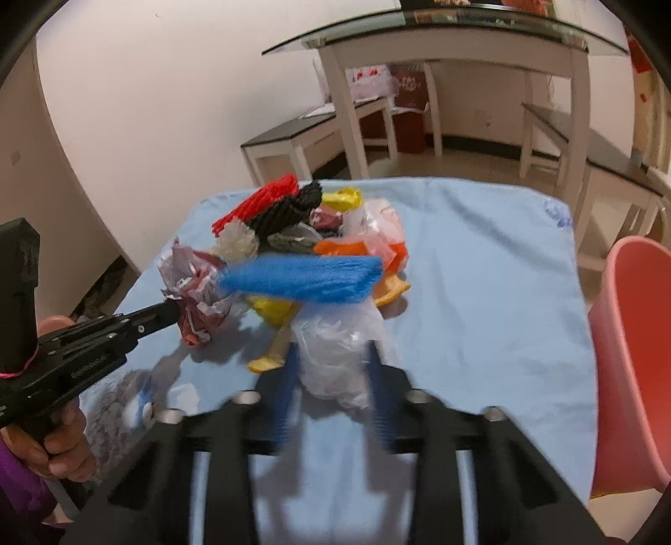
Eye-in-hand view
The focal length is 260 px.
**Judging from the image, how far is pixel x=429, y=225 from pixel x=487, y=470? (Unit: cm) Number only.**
21.2

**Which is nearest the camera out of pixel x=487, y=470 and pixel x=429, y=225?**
pixel x=487, y=470

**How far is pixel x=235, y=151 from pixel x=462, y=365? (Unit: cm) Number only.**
112.6

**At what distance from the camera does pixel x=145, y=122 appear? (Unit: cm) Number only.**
57.4

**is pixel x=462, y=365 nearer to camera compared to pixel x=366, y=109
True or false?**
true

